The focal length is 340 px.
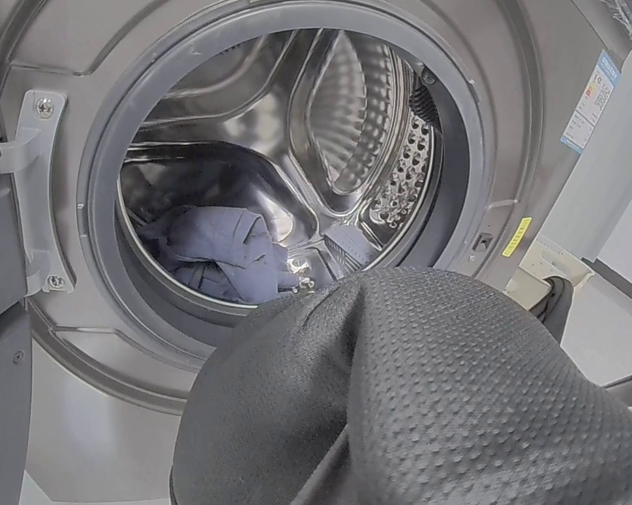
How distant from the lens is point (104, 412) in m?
0.291

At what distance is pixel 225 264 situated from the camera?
0.369 m

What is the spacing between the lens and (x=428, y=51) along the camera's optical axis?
19.1 cm

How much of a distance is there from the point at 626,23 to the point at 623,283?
7.978 feet

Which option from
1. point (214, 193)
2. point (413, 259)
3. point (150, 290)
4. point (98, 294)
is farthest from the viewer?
point (214, 193)

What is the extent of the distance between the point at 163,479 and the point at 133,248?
12.77 inches

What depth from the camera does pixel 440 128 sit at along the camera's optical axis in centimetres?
29.4

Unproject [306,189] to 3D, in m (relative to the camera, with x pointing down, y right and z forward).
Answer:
(-0.104, -0.018, 0.565)

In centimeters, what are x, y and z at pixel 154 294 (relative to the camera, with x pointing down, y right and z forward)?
(3.6, -13.9, 28.6)

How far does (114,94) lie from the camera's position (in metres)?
0.159

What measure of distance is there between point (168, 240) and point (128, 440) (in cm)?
23.0

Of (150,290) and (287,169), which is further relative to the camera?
(287,169)

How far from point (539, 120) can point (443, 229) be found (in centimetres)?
14.4

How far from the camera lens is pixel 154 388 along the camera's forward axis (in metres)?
0.301

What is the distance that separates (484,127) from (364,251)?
30.7 centimetres

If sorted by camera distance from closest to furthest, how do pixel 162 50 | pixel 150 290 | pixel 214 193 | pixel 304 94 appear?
pixel 162 50
pixel 150 290
pixel 304 94
pixel 214 193

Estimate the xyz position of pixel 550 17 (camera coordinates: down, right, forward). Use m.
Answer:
(-0.190, 0.178, 0.188)

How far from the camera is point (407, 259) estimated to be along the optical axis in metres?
0.373

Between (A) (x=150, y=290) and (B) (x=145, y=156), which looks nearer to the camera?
(A) (x=150, y=290)

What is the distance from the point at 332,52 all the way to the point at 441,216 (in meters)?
0.307

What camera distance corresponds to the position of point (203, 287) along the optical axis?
380 mm

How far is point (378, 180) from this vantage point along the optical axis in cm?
60.8

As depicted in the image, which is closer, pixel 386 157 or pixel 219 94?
pixel 219 94
